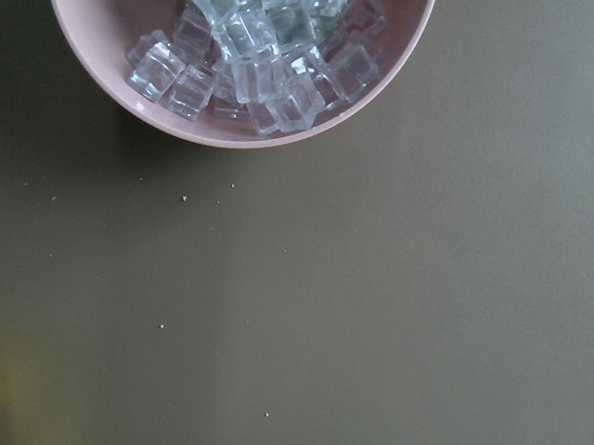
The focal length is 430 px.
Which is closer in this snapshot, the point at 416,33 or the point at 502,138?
the point at 416,33

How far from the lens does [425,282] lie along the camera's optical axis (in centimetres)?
32.5

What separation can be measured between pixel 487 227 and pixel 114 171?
0.924 feet

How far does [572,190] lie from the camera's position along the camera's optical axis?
316mm

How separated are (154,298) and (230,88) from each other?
0.17 m

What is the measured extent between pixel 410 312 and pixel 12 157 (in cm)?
32.3

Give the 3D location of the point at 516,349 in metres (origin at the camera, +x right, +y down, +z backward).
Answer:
(0.167, 0.099, -0.328)

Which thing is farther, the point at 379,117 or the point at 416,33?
the point at 379,117

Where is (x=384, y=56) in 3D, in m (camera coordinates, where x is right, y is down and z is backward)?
(0.048, -0.092, -0.238)

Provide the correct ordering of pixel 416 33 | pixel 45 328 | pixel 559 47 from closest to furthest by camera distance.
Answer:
pixel 416 33 < pixel 559 47 < pixel 45 328

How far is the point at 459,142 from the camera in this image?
0.31m

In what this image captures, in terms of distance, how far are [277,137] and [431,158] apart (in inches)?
5.53

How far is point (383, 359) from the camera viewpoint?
33.1cm

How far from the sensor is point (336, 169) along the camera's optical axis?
318 millimetres

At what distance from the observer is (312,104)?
23.3cm

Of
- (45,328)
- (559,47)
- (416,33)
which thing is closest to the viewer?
(416,33)

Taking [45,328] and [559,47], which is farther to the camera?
[45,328]

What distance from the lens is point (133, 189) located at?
32.2cm

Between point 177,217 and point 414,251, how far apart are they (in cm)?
18.0

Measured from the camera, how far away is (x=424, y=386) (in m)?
0.33

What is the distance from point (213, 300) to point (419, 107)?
0.691 feet

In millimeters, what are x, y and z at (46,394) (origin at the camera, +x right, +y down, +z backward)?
(-199, 137, -338)

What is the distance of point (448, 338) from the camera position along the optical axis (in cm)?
32.8
